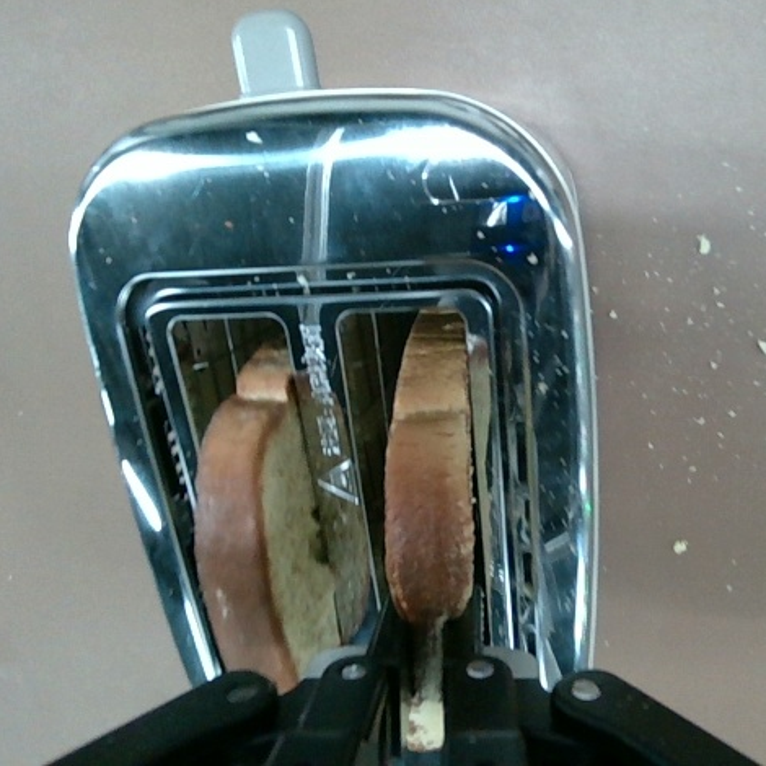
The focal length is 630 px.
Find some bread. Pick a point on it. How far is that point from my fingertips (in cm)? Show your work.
Where the fingertips would meet: at (431, 620), depth ≈ 16.4 cm
Bread: at (427, 484), depth ≈ 13.4 cm
Ahead = object depth − fingertip depth = 13.4 − 16.4 = -3.0 cm
Right of the fingertips ≈ 0.1 cm
Down from the fingertips ≈ -4.0 cm
Total distance = √(ahead² + right² + down²) = √((-3.0)² + 0.1² + (-4.0)²) = 5.0 cm
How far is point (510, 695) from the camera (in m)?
0.110
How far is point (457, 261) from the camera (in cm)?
16.2
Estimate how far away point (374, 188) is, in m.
0.158
